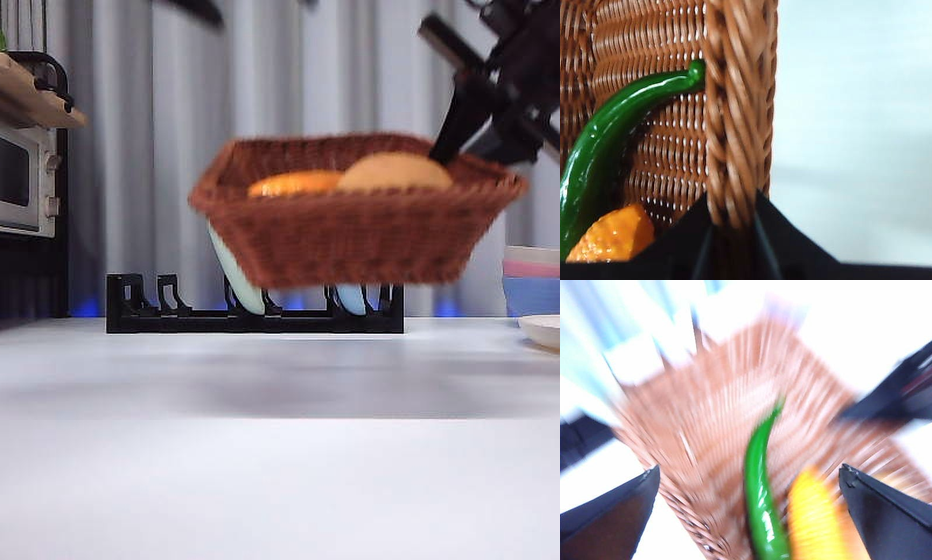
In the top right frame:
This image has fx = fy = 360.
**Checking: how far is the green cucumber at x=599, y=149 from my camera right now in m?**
That's 0.193 m.

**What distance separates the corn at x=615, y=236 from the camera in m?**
Maybe 0.177 m.

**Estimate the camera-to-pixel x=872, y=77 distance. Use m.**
That's 0.293 m.

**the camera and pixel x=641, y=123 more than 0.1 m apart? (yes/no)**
Yes

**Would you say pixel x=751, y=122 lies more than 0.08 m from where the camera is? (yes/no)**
Yes

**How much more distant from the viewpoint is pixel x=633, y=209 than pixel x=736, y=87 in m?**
Close to 0.087 m.

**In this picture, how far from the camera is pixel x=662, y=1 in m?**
The camera is 0.197 m from pixel x=662, y=1.

